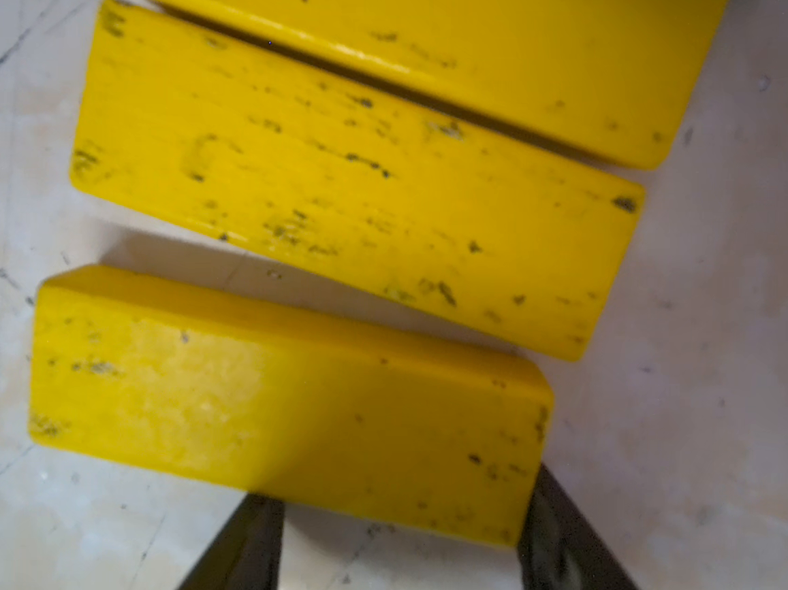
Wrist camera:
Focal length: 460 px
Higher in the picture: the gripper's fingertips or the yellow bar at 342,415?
the yellow bar at 342,415
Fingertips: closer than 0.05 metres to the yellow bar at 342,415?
yes
